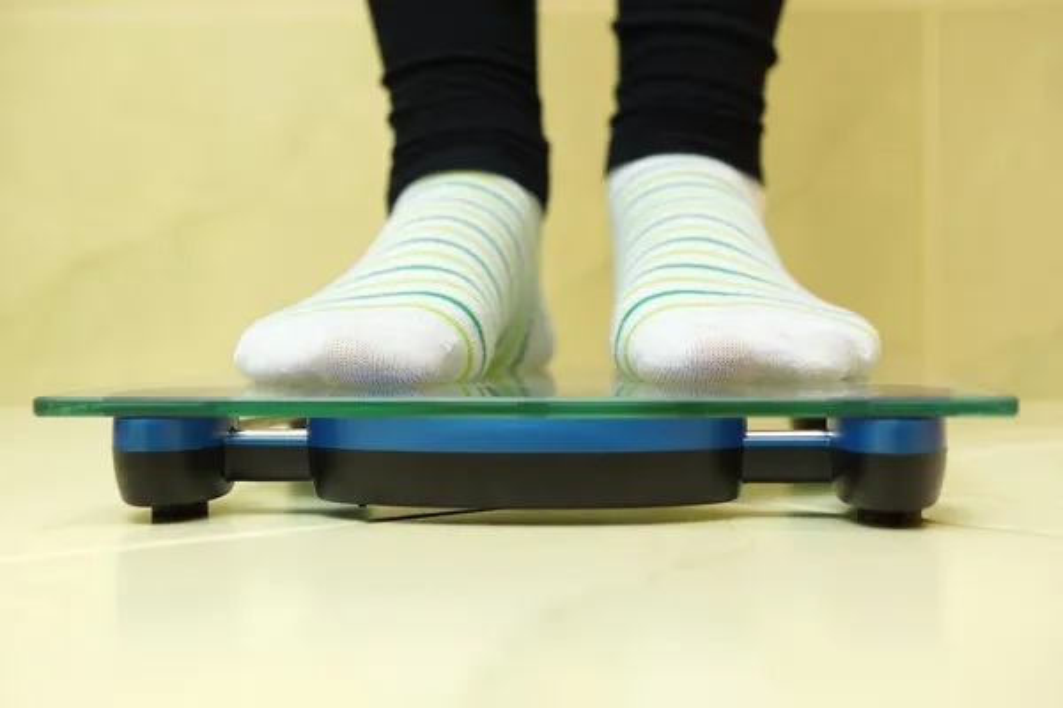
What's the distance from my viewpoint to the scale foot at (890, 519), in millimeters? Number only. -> 549
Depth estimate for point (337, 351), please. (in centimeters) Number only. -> 58.8
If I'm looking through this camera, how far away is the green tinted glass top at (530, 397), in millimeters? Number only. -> 542
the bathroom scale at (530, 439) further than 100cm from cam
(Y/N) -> N
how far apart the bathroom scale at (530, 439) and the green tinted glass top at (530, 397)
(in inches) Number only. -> 0.6
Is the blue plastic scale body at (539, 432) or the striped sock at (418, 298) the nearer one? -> blue plastic scale body
